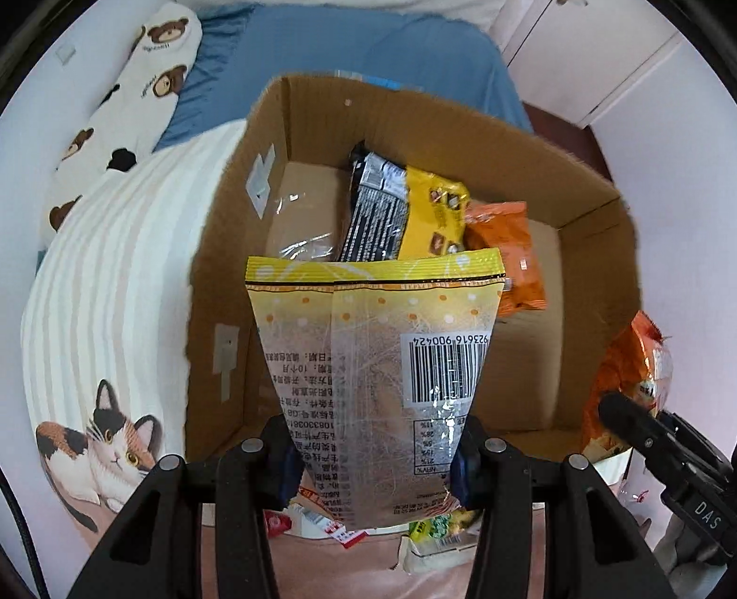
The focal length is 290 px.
The open brown cardboard box at <587, 228> lies at roughly 23.3 cm from the camera.
Seen from the camera, the barcode at <444, 369> lies at a depth of 8.4 cm.
The small orange snack packet at <511, 256> and the point at <432, 302> sit about 19.4 cm from each other.
Seen from the camera, the small orange snack packet at <511, 256> lies at a depth of 23.8 cm.
The nearer to the camera, of the point at <431, 208> and the point at <188, 123>, is the point at <431, 208>.
The estimated depth of the point at <344, 354> from the camera is 8.6 cm.
